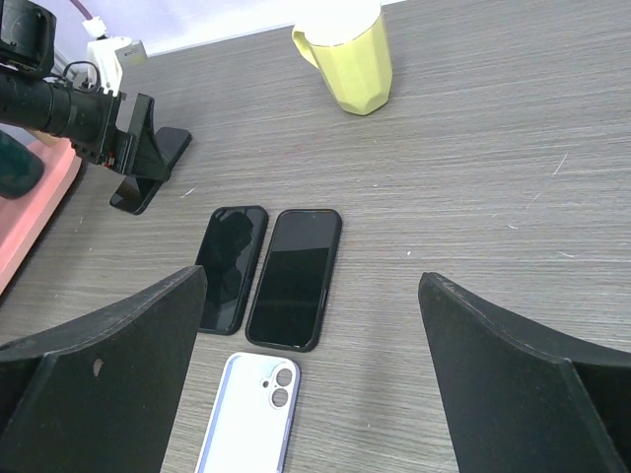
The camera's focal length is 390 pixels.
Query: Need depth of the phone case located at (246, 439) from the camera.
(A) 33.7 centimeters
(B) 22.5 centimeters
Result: A
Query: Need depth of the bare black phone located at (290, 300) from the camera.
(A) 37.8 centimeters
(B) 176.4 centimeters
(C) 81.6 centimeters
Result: A
